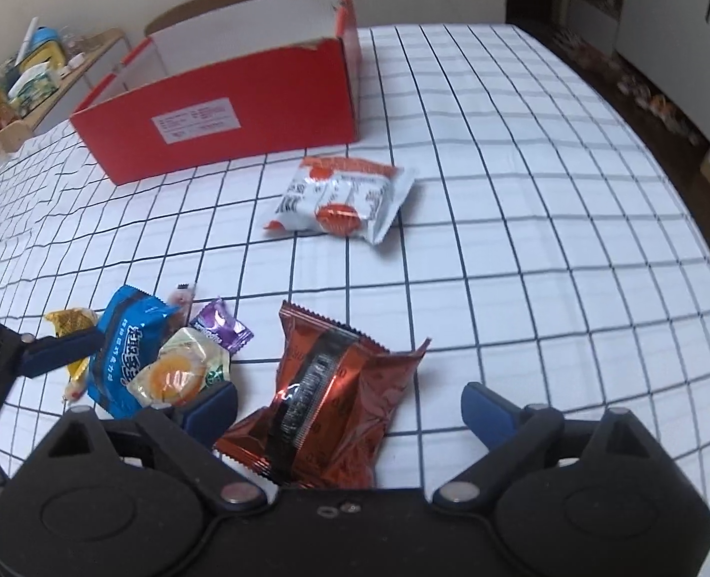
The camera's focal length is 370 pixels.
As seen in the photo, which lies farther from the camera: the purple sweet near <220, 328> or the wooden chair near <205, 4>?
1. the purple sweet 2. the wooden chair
2
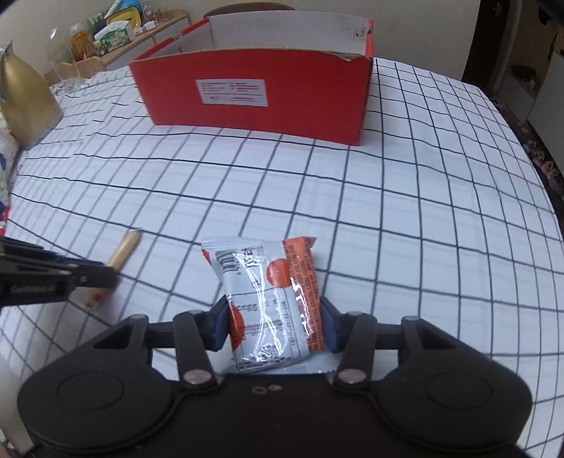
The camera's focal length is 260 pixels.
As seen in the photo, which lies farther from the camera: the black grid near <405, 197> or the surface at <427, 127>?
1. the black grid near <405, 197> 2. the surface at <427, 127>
2
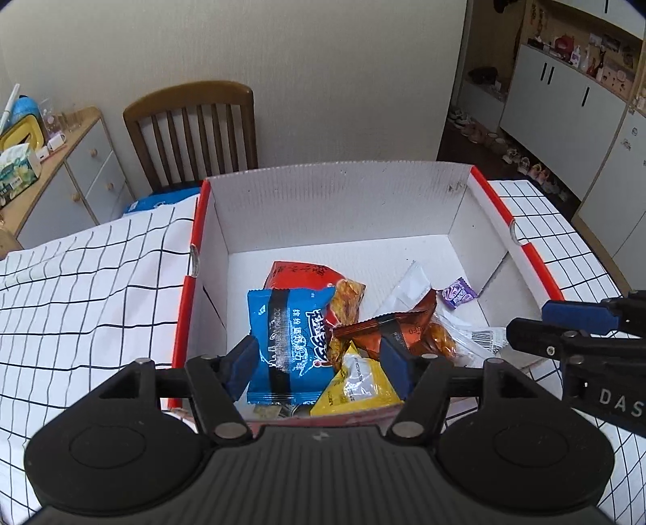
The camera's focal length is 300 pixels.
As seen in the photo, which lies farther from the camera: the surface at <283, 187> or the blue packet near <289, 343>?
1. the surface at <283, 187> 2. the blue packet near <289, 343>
1
